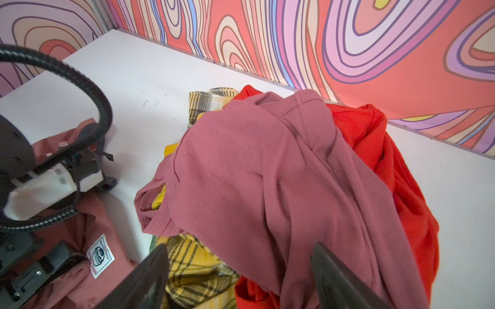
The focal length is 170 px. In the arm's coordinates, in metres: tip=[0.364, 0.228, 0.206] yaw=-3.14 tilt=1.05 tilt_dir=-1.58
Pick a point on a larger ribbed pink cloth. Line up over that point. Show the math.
Larger ribbed pink cloth: at (272, 188)
Where the gripper would land: (234, 260)
Gap right in the image: about 0.031 m
Gap up in the image: about 0.047 m
Image right, in the arm's axes = (cos(yaw), sin(yaw)) = (cos(-3.14), sin(-3.14)) = (-1.000, -0.002)
Image up, in the arm's axes = (-sin(yaw), cos(yaw)) = (0.002, -1.000)
Move = gap right * image right + gap up * image up = 0.031 * (-1.000, -0.002) + 0.047 * (0.002, -1.000) = (-0.031, -0.047) m
Goal = tip + move = (0.364, 0.228) + (-0.031, -0.047) = (0.333, 0.181) m
Distance to move = sqrt((-0.031)^2 + (-0.047)^2) = 0.056 m
Lined up before the move (within 0.02 m)? 0.056 >= 0.02, so no
